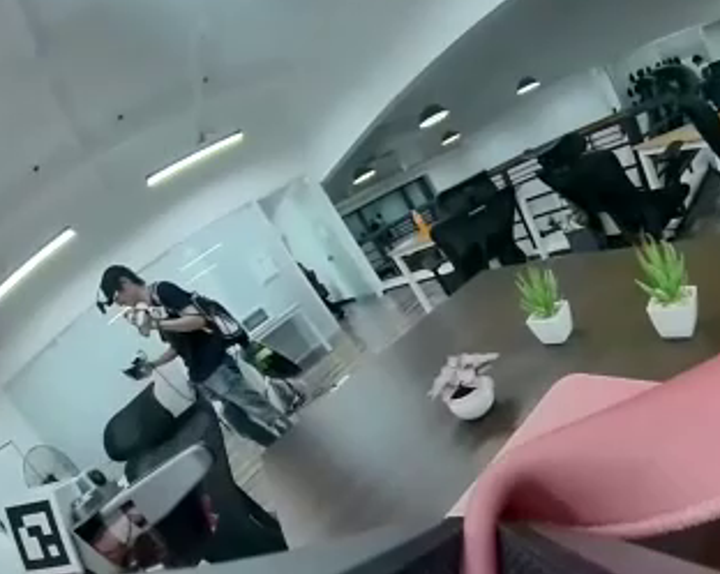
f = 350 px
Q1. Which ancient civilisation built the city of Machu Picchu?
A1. The Inca civilisation built Machu Picchu.

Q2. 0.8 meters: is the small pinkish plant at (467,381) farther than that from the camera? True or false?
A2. false

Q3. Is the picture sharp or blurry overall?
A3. Blurry

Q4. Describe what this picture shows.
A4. A tilted view of an office shows small potted plants on a dark table, black office chairs, and a person in a cap standing near a glass wall.

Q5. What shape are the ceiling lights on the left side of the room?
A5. They are long, straight strips.

